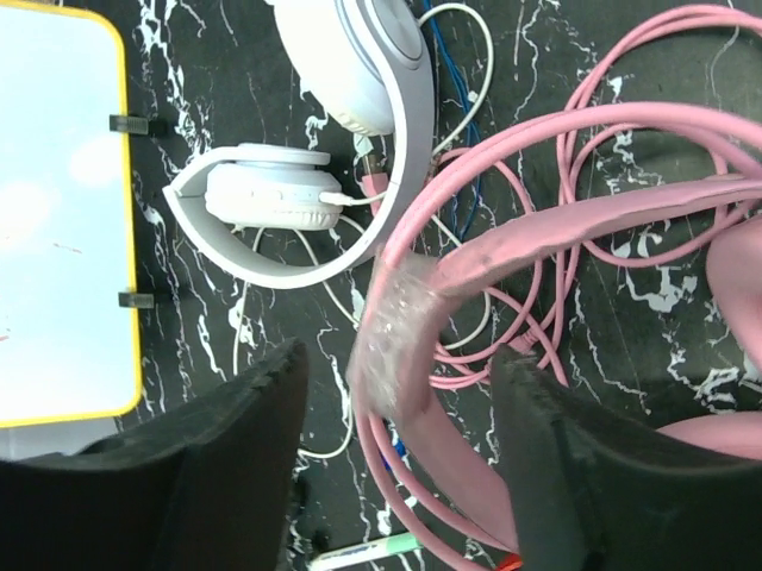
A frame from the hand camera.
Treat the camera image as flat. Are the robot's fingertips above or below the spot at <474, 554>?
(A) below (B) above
B

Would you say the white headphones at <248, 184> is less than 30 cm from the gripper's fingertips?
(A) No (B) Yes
B

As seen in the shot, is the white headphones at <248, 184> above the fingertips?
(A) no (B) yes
B

